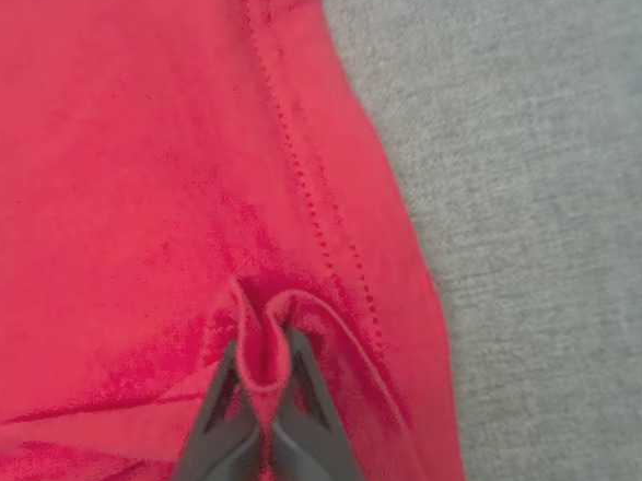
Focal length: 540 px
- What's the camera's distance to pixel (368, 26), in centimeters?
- about 11.8 cm
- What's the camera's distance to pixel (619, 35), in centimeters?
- about 10.8 cm
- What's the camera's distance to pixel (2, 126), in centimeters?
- about 13.4 cm
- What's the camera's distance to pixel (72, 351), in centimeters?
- about 12.0 cm
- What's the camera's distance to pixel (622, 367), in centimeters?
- about 9.7 cm
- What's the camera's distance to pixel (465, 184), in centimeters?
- about 10.7 cm
